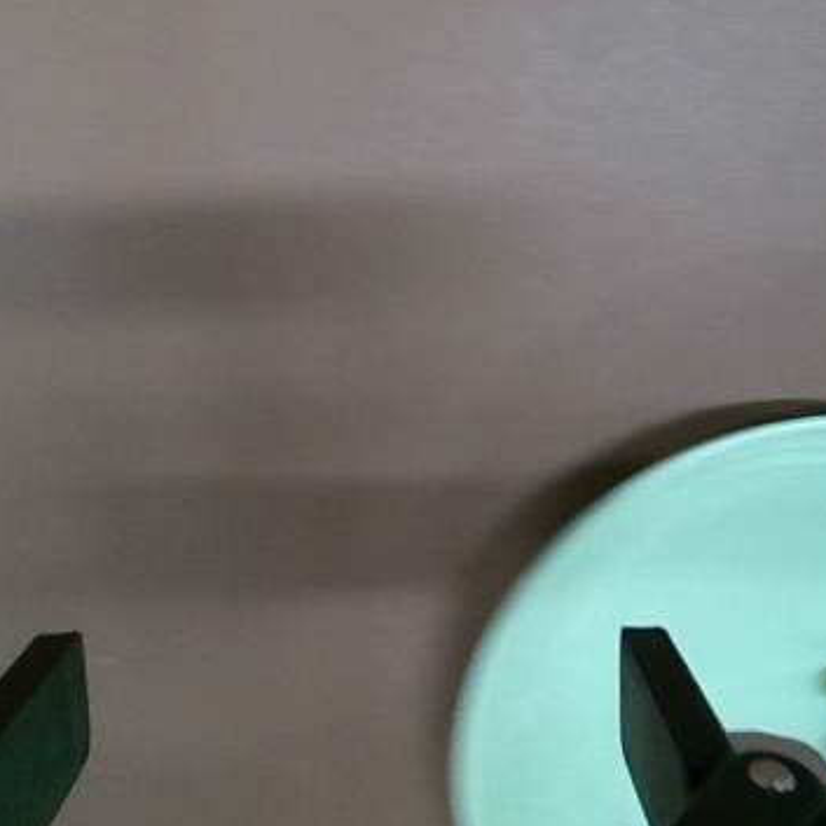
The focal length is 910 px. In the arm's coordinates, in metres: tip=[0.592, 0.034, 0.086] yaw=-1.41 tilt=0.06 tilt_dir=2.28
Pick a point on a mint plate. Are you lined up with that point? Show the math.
Mint plate: pixel (714, 548)
Where the gripper would land: (388, 479)
Offset right in the picture ≈ 0.089 m
Offset up in the picture ≈ -0.019 m
Picture right, in the arm's axes = (cos(yaw), sin(yaw)) = (cos(-1.41), sin(-1.41)) = (0.160, -0.987)
Picture up, in the arm's axes = (-sin(yaw), cos(yaw)) = (0.987, 0.160)
Move = offset right · picture right + offset up · picture up = 0.089 · (0.160, -0.987) + (-0.019) · (0.987, 0.160) = (-0.005, -0.091) m
Goal = tip + move = (0.592, 0.034) + (-0.005, -0.091) = (0.587, -0.057) m
Distance to move = √((-0.005)² + (-0.091)²) = 0.091 m
Lined up (within 0.02 m)? 0.091 ≥ 0.02, so no
